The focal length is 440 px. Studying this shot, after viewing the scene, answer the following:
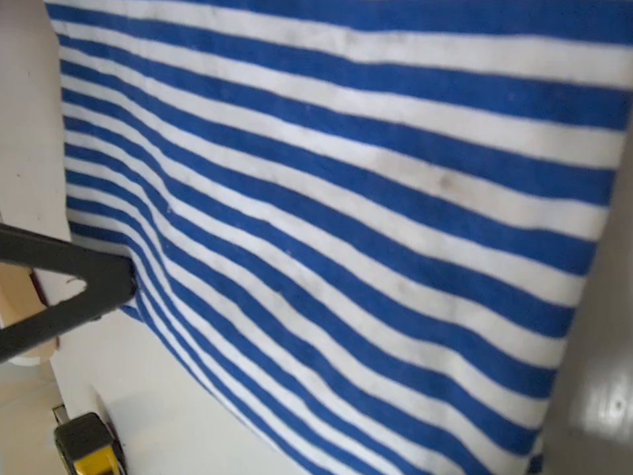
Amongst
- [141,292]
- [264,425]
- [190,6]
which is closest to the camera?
[190,6]

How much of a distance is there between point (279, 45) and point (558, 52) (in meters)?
0.052

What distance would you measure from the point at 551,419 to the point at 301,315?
0.195 ft

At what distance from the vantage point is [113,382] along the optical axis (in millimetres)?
394

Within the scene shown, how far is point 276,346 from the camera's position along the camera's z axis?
0.120 meters

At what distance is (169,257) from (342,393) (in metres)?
0.081

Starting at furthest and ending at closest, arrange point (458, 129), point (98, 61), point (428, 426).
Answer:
point (98, 61)
point (428, 426)
point (458, 129)

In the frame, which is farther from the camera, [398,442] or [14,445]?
[14,445]

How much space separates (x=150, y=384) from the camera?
301 millimetres

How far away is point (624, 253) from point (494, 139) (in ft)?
0.085

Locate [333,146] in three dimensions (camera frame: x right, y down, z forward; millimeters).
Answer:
(4, -15, 82)

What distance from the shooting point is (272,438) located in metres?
0.141

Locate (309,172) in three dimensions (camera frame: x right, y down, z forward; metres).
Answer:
(0.000, -0.011, 0.090)

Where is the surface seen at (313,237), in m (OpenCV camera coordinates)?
(0.000, 0.000, 0.094)

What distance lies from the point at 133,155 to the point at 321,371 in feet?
0.326

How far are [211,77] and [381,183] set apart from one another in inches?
2.07

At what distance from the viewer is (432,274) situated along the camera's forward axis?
2.90 inches

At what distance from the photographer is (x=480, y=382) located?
0.071m

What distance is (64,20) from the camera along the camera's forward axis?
19.0cm

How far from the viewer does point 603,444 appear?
6.6 cm

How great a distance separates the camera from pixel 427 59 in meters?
0.062

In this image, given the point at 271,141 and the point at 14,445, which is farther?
the point at 14,445
